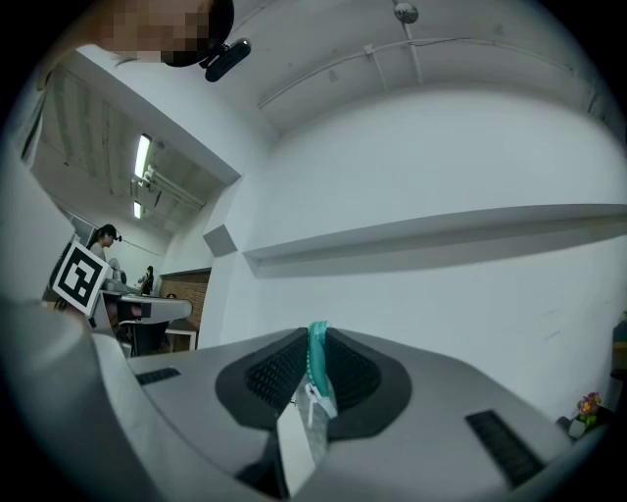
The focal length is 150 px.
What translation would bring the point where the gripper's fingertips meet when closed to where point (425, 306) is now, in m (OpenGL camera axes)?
(0.446, -0.154, -0.382)

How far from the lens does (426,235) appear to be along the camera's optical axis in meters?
0.572

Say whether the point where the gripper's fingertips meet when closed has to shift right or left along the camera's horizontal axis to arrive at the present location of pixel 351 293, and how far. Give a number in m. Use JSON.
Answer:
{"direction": "right", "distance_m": 0.177}

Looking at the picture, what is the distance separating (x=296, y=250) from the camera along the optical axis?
0.876 metres

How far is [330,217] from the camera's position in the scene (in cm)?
68.8

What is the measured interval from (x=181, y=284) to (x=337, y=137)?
330.8 cm

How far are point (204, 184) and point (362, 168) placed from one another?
10.511ft

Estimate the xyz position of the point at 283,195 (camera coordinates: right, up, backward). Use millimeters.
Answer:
(-217, 407, -977)

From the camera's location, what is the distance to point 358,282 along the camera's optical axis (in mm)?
670

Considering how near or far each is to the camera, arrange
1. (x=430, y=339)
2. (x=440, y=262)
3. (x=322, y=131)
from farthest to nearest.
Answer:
(x=322, y=131), (x=440, y=262), (x=430, y=339)

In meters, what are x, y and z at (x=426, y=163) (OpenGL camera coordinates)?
(0.519, 0.422, -0.526)

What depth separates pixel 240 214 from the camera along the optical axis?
1.002 m

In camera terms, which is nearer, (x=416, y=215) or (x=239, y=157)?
(x=416, y=215)

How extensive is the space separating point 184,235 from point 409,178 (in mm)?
4141

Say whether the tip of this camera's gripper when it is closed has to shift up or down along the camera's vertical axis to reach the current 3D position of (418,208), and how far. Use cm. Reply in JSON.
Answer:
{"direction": "up", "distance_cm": 22.8}

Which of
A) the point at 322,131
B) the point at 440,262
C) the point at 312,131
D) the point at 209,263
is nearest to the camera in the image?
the point at 440,262

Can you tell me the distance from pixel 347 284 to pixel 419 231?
409mm

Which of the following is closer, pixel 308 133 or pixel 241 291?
pixel 241 291

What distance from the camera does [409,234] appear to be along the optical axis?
0.593m

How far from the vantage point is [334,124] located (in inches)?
42.69

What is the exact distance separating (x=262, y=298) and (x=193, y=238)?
2223 millimetres

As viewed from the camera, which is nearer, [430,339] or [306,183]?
[430,339]

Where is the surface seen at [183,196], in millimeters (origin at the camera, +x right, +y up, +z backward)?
(-2701, 1187, -2343)

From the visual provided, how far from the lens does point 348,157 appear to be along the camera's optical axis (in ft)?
2.615

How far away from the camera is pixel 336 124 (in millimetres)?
1066

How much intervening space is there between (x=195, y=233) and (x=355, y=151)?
2.783m

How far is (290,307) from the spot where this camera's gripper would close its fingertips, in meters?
0.758
